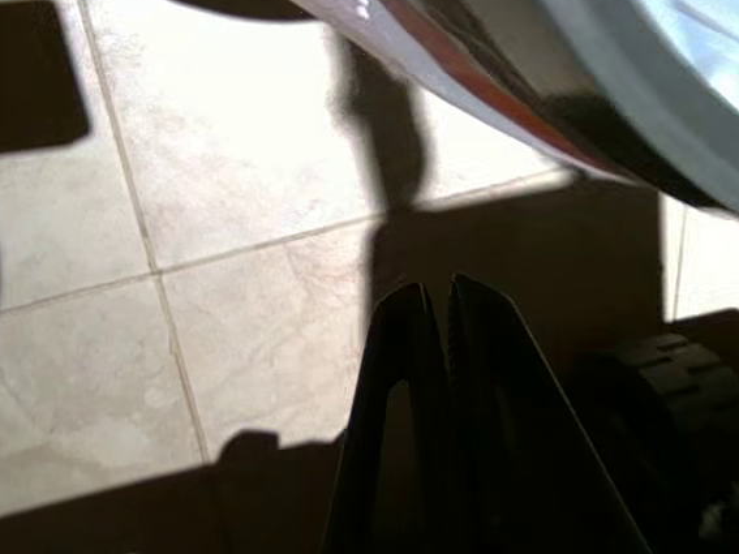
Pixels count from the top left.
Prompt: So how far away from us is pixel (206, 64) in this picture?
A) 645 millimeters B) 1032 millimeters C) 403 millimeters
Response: C

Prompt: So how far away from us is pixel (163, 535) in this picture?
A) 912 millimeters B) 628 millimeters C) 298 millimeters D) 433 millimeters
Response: D

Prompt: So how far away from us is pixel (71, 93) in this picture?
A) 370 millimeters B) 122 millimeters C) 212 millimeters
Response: A

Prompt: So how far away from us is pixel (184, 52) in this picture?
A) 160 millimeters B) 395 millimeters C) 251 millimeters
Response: B

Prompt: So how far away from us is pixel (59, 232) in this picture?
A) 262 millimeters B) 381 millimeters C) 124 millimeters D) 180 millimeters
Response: B

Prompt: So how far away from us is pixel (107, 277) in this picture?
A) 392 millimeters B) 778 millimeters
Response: A

